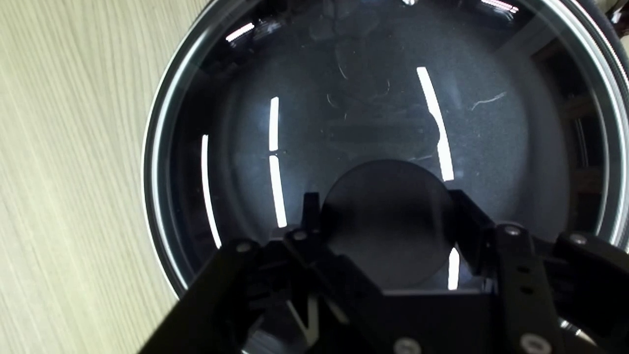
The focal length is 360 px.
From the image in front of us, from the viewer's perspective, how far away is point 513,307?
7.9cm

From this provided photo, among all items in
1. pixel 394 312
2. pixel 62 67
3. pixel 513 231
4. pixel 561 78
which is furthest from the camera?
pixel 62 67

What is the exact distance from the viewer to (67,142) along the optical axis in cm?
29.1

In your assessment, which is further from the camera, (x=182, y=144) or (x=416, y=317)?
(x=182, y=144)

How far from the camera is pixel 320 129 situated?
0.265 metres

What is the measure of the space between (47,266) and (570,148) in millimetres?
426

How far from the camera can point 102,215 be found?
0.303m

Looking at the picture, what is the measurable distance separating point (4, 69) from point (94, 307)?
21.3 cm

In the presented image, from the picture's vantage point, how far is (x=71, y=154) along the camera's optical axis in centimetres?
29.3

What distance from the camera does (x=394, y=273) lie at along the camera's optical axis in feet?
0.484

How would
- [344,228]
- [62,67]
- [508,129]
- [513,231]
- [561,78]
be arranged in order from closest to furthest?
[513,231] < [344,228] < [561,78] < [508,129] < [62,67]

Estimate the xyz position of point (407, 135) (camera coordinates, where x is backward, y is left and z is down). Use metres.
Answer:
(-0.260, -0.065, -0.027)

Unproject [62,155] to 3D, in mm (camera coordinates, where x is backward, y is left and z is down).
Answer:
(-294, 209, -14)

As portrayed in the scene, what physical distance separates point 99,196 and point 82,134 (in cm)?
5.2

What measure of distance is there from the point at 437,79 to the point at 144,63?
215 millimetres

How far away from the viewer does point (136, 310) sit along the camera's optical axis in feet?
1.055

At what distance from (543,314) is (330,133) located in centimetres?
20.1

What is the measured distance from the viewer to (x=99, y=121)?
0.930ft

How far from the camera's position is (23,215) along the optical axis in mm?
310

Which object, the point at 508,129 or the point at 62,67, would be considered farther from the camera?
the point at 62,67

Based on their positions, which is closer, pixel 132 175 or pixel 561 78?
pixel 561 78

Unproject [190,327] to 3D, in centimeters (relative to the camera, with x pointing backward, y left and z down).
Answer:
(-8.2, 2.9, 3.5)
